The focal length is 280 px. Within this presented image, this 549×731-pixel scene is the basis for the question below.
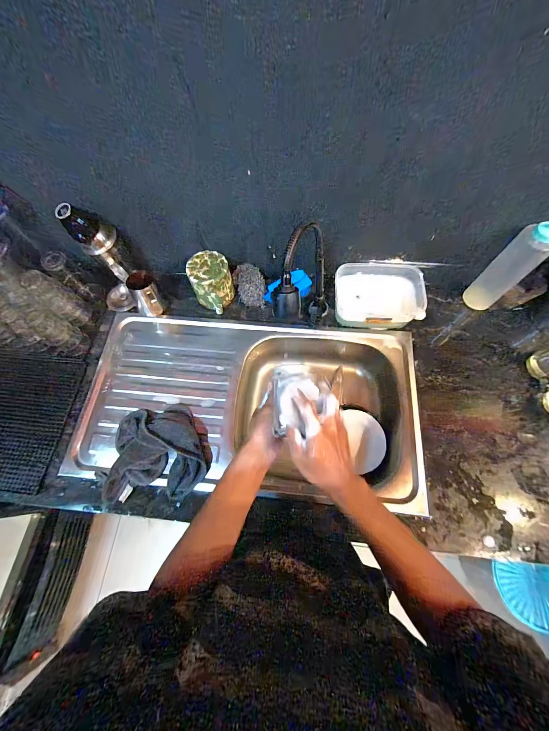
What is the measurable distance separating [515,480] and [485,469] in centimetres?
5.6

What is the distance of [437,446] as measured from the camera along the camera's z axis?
1.916 feet

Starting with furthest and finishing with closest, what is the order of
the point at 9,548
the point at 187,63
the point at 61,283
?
the point at 9,548 > the point at 61,283 > the point at 187,63

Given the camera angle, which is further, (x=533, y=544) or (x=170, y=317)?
(x=170, y=317)

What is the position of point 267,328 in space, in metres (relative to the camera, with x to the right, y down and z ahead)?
(-0.018, -0.094, 0.716)

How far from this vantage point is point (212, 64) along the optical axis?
51.3cm

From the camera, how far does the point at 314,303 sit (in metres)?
0.70

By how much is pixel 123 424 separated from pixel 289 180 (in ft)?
2.12

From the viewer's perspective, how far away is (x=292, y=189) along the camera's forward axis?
614 millimetres

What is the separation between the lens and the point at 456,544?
51.3 cm

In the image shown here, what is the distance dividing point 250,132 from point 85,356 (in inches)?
24.70

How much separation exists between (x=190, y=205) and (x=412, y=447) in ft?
2.43

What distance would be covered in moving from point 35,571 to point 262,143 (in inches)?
60.60

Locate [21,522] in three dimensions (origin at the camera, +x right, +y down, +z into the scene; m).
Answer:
(-0.981, 0.608, 1.077)

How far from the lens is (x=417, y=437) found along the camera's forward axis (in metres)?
0.59

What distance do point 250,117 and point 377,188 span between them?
0.29 meters

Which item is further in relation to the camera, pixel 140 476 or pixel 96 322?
pixel 96 322

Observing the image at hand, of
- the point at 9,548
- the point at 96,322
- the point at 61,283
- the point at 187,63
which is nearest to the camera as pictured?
the point at 187,63

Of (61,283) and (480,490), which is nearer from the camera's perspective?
(480,490)

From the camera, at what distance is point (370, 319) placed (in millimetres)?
650

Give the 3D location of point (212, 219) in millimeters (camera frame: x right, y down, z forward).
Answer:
(-151, -353, 672)

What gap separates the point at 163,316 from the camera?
72.9 cm

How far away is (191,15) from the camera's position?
470 millimetres
